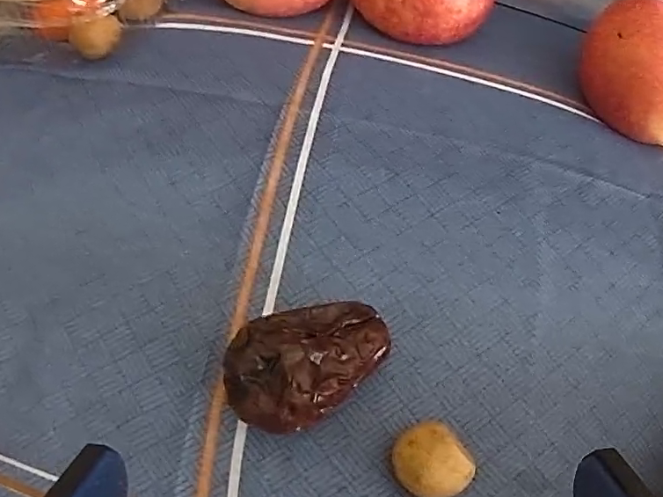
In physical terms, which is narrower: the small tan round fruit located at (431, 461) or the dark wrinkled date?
the small tan round fruit
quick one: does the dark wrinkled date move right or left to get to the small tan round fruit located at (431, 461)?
right
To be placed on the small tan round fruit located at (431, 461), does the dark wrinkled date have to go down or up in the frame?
down
